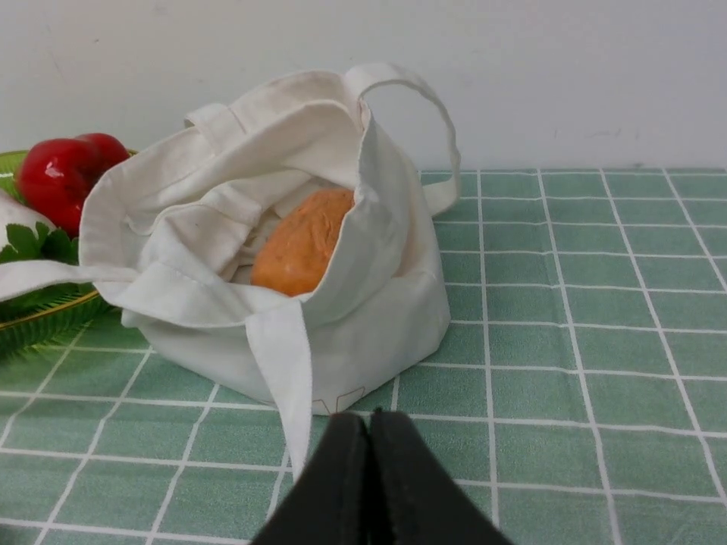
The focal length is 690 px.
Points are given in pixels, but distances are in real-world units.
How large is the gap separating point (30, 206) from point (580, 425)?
0.35 m

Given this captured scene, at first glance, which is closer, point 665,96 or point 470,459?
point 470,459

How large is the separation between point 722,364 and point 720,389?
19 mm

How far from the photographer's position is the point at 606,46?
0.49 meters

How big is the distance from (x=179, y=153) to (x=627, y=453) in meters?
0.29

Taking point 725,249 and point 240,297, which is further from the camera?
point 725,249

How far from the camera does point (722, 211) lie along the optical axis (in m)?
0.49

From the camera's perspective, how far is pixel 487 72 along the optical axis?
508mm

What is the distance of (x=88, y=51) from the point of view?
1.717 feet

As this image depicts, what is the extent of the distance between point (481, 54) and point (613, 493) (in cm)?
32.5

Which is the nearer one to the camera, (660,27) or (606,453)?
(606,453)

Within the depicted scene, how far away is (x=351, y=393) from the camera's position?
328mm

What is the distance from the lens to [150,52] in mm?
521

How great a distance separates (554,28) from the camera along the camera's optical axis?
0.49 meters

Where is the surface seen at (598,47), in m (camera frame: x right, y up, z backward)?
(0.164, 0.157, -0.493)

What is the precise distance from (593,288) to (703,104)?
0.652ft

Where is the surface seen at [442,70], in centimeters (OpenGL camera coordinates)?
(5.7, 14.8, -50.9)

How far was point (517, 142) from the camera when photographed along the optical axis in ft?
1.77

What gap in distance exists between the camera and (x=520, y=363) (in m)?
0.36

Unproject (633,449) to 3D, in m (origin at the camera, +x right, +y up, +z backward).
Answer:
(0.121, -0.080, -0.314)

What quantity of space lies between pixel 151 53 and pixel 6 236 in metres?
0.20
